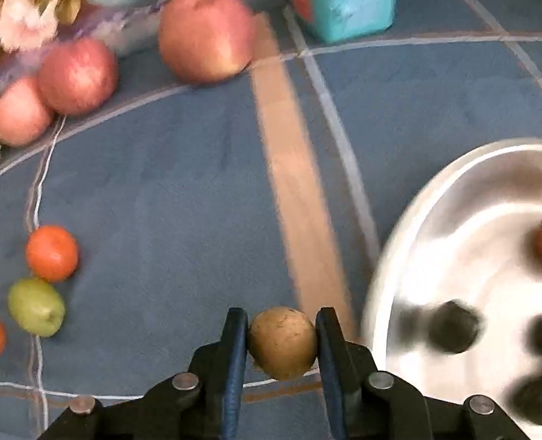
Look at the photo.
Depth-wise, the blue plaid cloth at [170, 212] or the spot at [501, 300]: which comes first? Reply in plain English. Of the blue plaid cloth at [170, 212] and the spot at [501, 300], the one in front from the camera's view is the spot at [501, 300].
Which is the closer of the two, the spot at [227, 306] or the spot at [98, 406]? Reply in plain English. The spot at [227, 306] and the spot at [98, 406] differ in depth, and the closer of them is the spot at [98, 406].
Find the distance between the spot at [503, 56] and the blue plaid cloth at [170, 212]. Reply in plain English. Going straight from the spot at [503, 56] to the blue plaid cloth at [170, 212] covers 30.1 cm.
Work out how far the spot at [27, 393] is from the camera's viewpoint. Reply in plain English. In camera coordinates, the spot at [27, 393] has a depth of 17.4 cm.
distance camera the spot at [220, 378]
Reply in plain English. The distance between the lens and the spot at [220, 378] is 7.9 cm.
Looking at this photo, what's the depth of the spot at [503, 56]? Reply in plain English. The z-distance from the camera to the spot at [503, 56] is 21.8 cm.
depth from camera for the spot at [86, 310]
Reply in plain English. The depth of the spot at [86, 310] is 19.1 cm.
